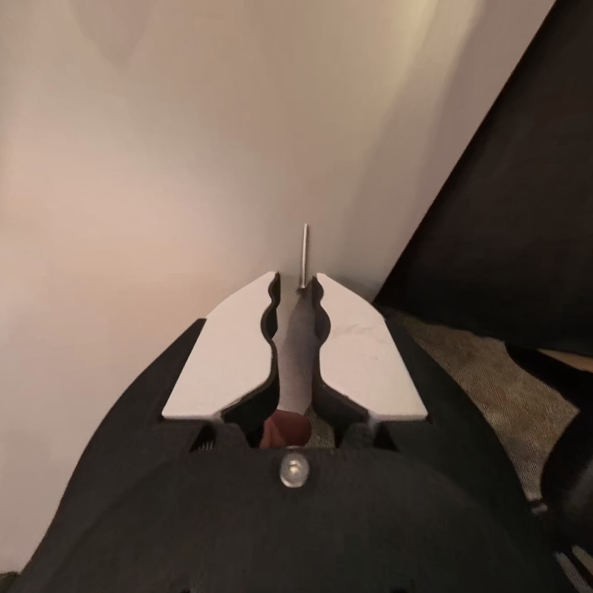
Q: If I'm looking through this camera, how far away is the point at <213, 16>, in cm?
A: That's 12.3 cm.
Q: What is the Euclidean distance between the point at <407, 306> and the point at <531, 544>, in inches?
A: About 6.8 in, straight-line.
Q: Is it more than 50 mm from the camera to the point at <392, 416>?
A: Yes.
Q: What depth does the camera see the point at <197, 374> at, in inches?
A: 2.8 in from the camera.
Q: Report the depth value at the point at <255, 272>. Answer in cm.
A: About 14.9 cm.
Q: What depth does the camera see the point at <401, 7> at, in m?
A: That's 0.115 m.
